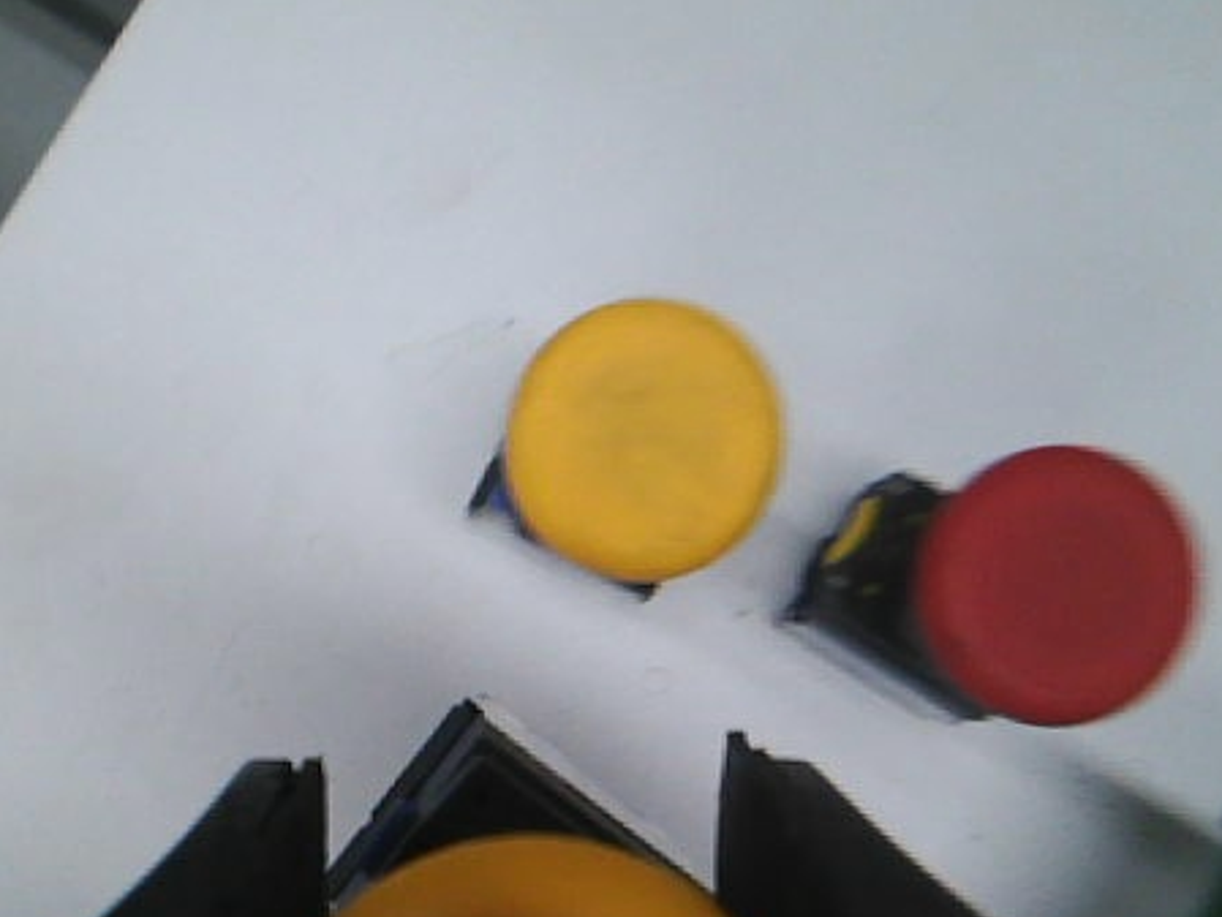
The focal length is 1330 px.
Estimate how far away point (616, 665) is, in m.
0.248
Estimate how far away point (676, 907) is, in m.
0.102
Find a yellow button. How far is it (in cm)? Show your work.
Pixel: (643, 425)
Endpoints: (600, 573), (690, 305)
Size in pixels = sqrt((690 - 600)**2 + (573 - 305)**2) = 283 px
Real size ~ 3.7 cm
Depth = focal length * real size / size in pixels = 1330 * 3.7 / 283 = 17.4 cm
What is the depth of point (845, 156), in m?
0.256
